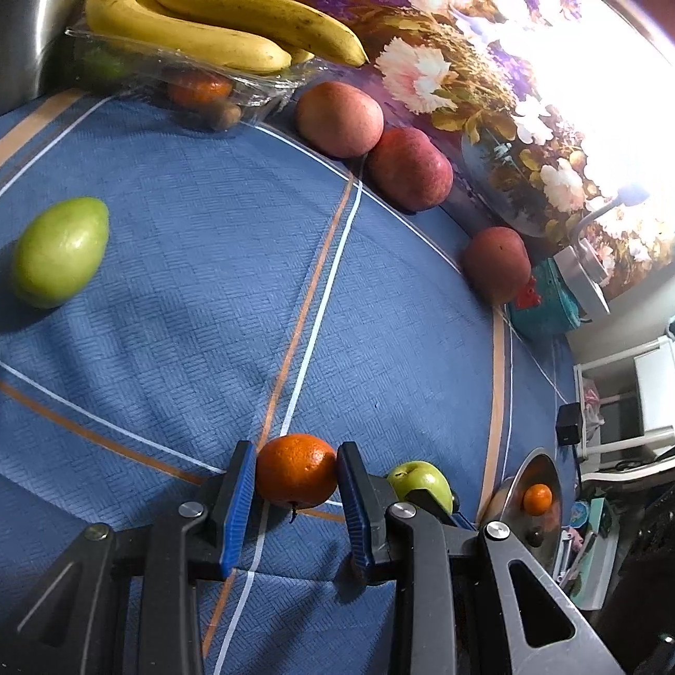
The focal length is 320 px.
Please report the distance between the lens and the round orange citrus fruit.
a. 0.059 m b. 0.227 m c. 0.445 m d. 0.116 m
d. 0.116 m
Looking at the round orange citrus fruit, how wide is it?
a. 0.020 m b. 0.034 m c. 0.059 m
b. 0.034 m
